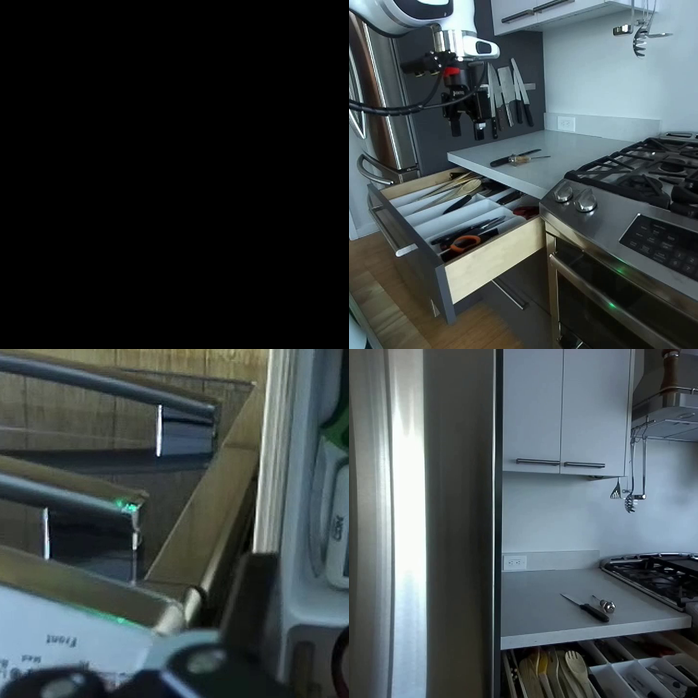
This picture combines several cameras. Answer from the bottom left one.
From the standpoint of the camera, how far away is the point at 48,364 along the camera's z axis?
799mm

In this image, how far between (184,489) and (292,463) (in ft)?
0.69

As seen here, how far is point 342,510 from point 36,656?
19.7 cm

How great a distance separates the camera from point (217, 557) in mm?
524

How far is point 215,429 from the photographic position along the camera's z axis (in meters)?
0.80

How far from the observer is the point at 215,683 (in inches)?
4.43

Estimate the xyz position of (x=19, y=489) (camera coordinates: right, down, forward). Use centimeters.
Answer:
(-8.8, -2.0, 50.3)

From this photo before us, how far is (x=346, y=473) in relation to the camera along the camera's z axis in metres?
0.47

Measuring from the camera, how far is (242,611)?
0.13 metres

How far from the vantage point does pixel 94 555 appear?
0.52 m

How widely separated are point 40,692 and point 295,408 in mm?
329

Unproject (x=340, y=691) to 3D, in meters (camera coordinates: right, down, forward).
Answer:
(0.103, 0.104, 0.490)

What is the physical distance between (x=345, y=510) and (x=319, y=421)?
0.189 ft

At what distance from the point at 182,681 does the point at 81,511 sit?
39.7 cm

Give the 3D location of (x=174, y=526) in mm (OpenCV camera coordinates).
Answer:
(2, 2, 561)

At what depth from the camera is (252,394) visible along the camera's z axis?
0.98 metres

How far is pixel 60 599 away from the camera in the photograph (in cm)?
38.3
